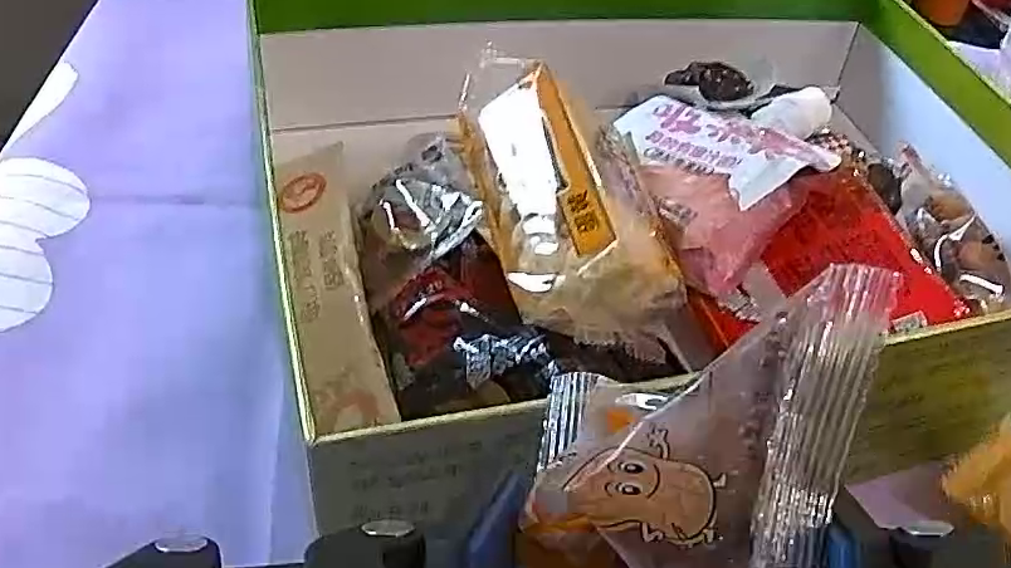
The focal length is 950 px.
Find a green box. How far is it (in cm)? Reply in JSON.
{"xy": [365, 59], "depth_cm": 34.0}
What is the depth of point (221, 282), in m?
0.285
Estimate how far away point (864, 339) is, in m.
0.131
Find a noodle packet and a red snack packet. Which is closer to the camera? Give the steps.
Noodle packet: at (713, 484), depth ~ 13.3 cm
Red snack packet: at (839, 224), depth ~ 30.4 cm
Compare the depths: 13.3 < 30.4
Closer to the camera: noodle packet
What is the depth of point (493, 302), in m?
0.267
